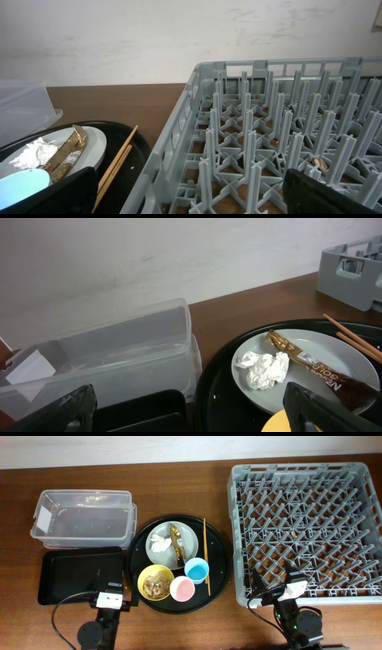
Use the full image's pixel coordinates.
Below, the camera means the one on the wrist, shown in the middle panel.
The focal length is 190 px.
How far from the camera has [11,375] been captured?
0.302 metres

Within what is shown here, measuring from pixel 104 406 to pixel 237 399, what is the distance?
0.192m

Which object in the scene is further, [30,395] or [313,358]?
[313,358]

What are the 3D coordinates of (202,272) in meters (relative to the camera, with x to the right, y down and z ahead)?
(0.033, -0.160, 0.588)

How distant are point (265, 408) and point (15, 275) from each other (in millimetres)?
679

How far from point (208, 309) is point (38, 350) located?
1.342ft

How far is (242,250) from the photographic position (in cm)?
57.5

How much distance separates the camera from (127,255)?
537 mm

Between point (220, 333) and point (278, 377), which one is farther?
point (220, 333)

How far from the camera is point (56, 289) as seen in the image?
55.1 cm

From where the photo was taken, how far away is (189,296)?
0.617m

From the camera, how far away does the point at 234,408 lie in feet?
0.893

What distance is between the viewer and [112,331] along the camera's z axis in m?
0.432

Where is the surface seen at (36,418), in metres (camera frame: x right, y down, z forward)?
(-0.050, 0.030, 0.062)

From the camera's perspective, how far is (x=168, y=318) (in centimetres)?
41.3

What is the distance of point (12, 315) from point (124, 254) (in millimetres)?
383

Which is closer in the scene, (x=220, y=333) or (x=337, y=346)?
(x=337, y=346)

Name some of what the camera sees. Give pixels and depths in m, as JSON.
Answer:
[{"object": "tissue", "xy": [262, 369], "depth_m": 0.289}]
